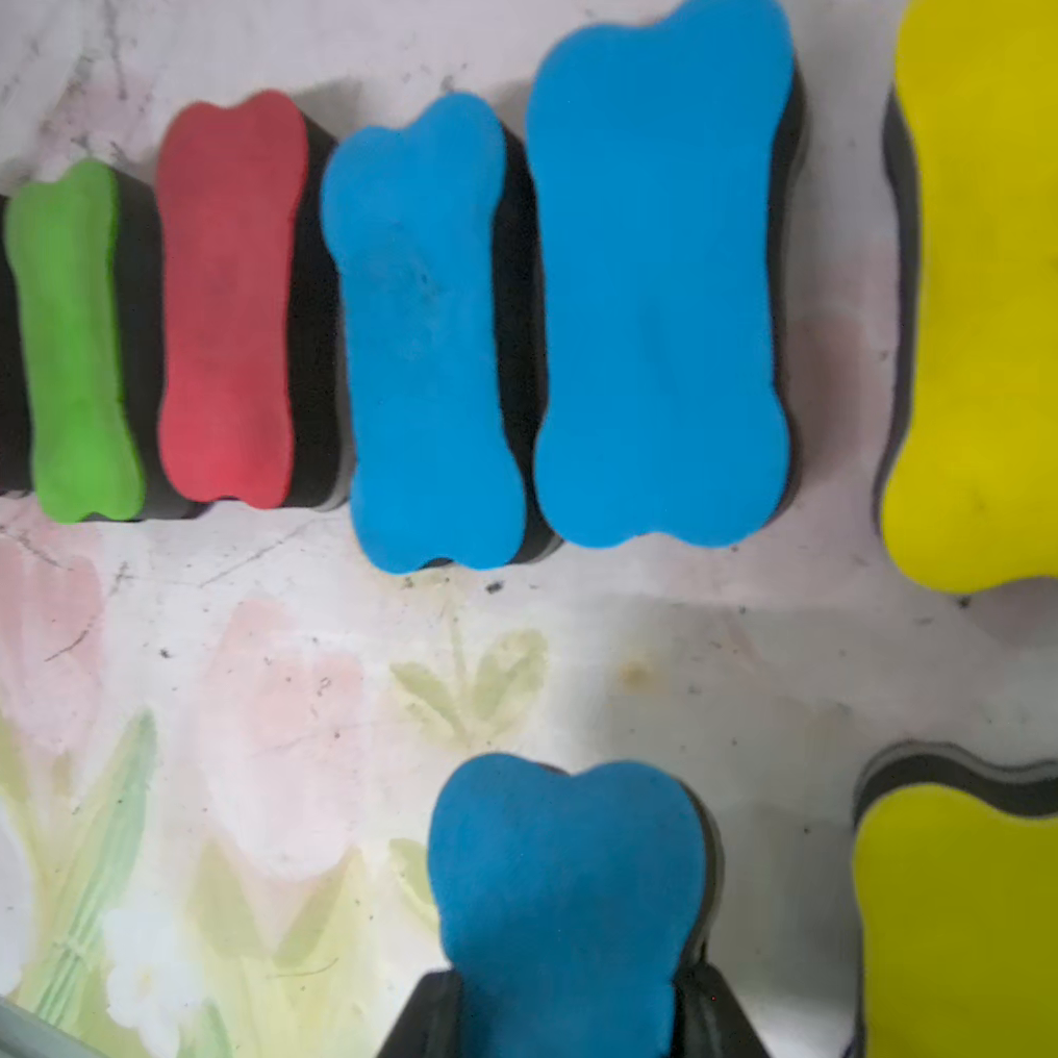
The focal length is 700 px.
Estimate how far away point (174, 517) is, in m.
0.163
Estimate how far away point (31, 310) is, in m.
0.158
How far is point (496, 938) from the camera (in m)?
0.091
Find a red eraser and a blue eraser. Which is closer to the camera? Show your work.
Red eraser: pixel (248, 271), depth ≈ 13.3 cm
Blue eraser: pixel (664, 110), depth ≈ 9.8 cm
Comparison: 9.8 < 13.3
Closer to the camera: blue eraser
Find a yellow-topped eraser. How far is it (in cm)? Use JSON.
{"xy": [1032, 904], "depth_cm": 9.0}
